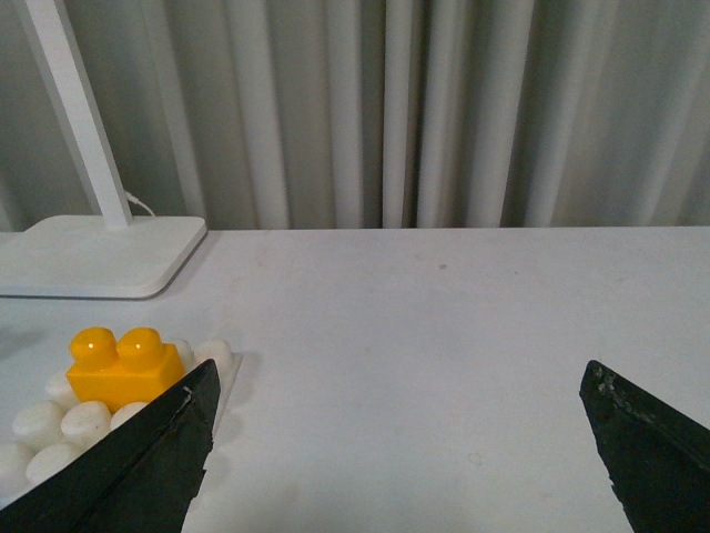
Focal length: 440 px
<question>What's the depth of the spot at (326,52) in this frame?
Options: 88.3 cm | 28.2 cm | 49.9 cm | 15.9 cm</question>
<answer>49.9 cm</answer>
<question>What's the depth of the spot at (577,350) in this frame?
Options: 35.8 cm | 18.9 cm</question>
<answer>35.8 cm</answer>
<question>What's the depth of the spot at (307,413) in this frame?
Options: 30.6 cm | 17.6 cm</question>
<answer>30.6 cm</answer>
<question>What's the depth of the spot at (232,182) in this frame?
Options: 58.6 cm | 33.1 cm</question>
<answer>58.6 cm</answer>
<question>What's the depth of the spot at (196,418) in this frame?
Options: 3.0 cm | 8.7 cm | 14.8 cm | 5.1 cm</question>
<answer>8.7 cm</answer>
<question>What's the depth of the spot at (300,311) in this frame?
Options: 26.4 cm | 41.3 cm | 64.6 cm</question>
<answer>41.3 cm</answer>
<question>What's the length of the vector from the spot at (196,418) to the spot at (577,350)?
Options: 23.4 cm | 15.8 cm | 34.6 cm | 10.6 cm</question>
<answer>34.6 cm</answer>
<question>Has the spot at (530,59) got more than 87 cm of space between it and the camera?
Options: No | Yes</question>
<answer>No</answer>
